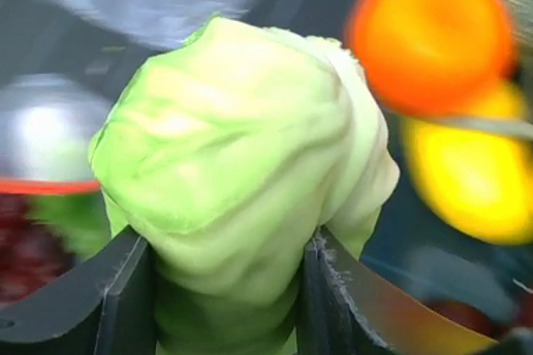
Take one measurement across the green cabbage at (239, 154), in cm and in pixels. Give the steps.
True size ≈ 6.9 cm
Opposite edges: (197, 34), (294, 307)
Apparent size = √((294 - 197)² + (307 - 34)²) = 290 px
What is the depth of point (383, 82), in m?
0.267
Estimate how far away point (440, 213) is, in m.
0.298
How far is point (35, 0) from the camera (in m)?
0.537
